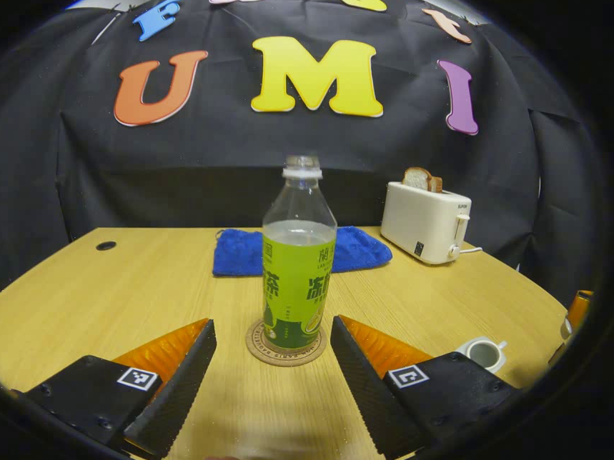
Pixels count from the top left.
[INFO] the surface at (94, 329)–the surface at (89, 150) distance: 59.7 centimetres
[INFO] deeper of the surface at (346, 195) and the surface at (231, 150): the surface at (346, 195)
[INFO] closest to lens, the surface at (416, 366) or the surface at (264, 164): the surface at (416, 366)
[INFO] distance from camera to the surface at (89, 150): 39.0 centimetres
[INFO] nearer the camera, the surface at (246, 198) or the surface at (94, 329): the surface at (94, 329)
[INFO] the surface at (416, 366) distance from the surface at (231, 150): 53.7 centimetres
